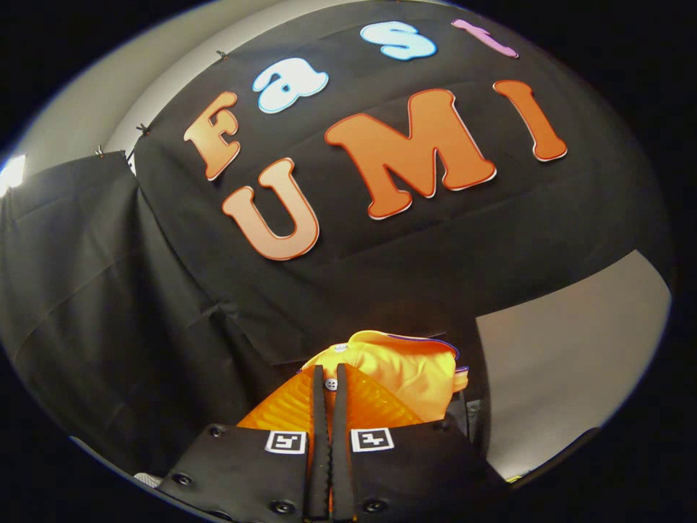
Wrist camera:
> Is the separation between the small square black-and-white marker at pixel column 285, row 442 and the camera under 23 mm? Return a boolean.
false
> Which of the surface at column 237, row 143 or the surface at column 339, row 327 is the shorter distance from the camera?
the surface at column 237, row 143
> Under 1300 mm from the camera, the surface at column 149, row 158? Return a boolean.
true
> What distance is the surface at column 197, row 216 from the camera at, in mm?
786 mm
